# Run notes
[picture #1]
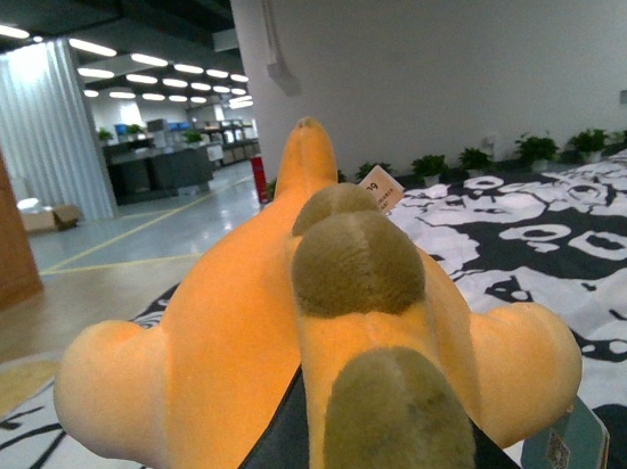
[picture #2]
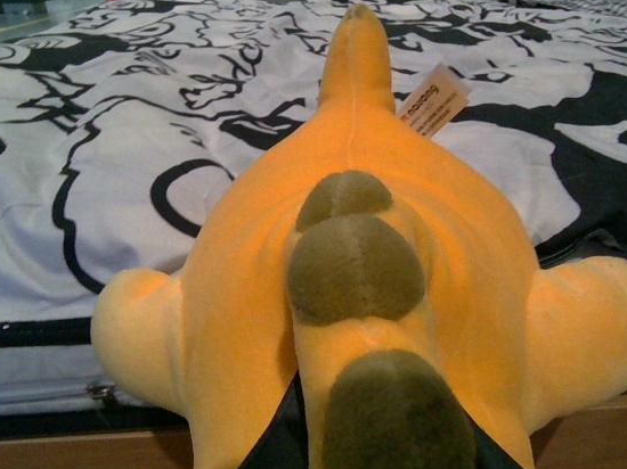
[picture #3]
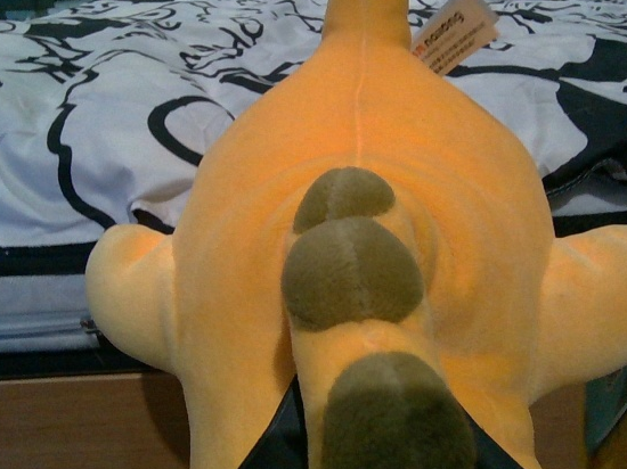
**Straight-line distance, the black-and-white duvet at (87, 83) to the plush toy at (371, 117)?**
22.4 cm.

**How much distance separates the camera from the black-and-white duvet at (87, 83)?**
28.2 cm.

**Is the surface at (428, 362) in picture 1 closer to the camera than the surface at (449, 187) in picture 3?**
Yes.

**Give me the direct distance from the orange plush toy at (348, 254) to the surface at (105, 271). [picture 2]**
19.7 cm.

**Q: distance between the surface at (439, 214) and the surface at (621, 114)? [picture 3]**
21.1 cm.

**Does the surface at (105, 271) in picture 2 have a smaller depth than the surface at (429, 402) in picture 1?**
No.

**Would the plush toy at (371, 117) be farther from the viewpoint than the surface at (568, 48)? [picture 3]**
No.

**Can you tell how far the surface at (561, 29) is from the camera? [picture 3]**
62.9 cm.

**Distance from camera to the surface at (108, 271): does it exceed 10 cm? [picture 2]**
Yes.

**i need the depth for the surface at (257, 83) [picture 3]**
33.9 cm.

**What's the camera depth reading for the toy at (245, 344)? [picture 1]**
12.3 cm.

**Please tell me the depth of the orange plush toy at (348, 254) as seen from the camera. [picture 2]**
7.0 cm.

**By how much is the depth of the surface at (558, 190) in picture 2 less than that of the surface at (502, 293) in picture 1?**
40.4 cm.

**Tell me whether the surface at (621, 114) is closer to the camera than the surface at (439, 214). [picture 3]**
No.

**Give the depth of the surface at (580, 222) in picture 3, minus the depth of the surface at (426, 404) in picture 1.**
19.0 cm.

